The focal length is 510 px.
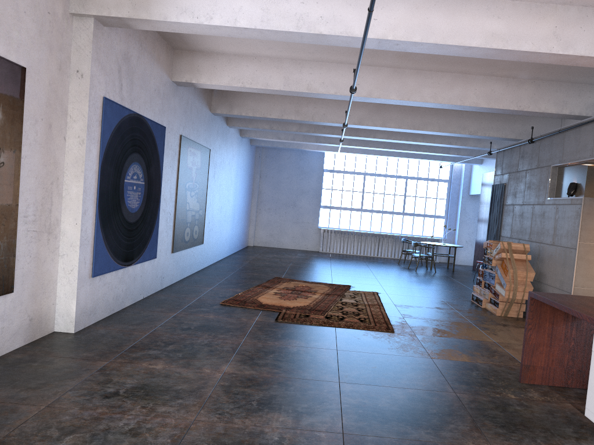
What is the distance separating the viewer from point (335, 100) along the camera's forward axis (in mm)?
11118

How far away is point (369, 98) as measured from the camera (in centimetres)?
835

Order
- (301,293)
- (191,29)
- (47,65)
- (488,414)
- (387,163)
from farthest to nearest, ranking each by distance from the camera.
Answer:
(387,163), (301,293), (191,29), (47,65), (488,414)

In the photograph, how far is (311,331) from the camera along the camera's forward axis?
6.77 m

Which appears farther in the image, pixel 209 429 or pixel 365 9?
pixel 365 9

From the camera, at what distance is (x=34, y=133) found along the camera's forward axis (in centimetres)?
502

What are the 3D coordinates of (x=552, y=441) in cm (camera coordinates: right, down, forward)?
(180, 160, 396)

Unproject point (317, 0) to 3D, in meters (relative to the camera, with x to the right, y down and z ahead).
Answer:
(-0.02, -2.46, 5.41)

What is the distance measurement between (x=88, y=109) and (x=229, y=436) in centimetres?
393

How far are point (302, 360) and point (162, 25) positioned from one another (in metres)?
3.94

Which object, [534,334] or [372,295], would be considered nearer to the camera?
[534,334]

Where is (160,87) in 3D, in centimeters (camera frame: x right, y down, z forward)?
(-242, -223, 784)

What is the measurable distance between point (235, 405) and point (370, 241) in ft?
47.8

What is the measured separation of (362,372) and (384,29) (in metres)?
3.59

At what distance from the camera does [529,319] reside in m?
5.31

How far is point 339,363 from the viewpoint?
547 cm

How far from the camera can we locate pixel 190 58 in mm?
8315

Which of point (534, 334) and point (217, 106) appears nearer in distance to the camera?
point (534, 334)

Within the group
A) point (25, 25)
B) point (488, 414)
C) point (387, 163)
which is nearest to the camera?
point (488, 414)

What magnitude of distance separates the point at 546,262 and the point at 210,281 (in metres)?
6.17

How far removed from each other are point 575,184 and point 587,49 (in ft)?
11.2

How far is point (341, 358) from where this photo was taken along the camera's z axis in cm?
564

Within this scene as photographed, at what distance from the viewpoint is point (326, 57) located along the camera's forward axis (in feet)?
26.2
